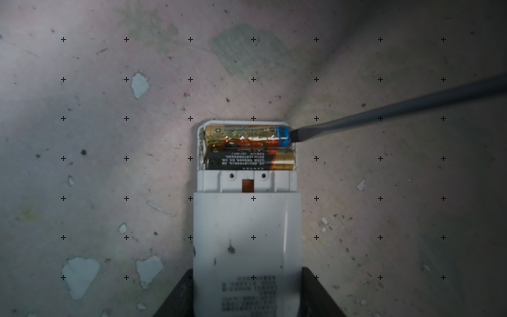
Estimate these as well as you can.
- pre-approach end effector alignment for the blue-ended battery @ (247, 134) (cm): 0.1 right, 6.3 up
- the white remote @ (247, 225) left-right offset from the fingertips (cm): 0.1 right
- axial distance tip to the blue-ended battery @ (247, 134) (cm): 2.7
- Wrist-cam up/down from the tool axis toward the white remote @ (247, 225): up
